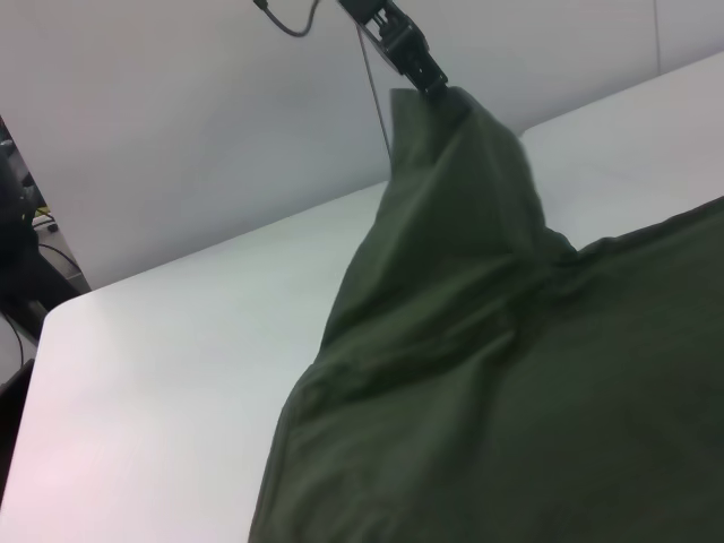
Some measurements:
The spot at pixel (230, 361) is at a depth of 57.5 centimetres.
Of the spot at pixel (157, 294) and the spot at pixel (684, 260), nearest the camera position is the spot at pixel (684, 260).
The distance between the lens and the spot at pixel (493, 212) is 54.3 centimetres.
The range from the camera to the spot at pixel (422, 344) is 47.4 centimetres.
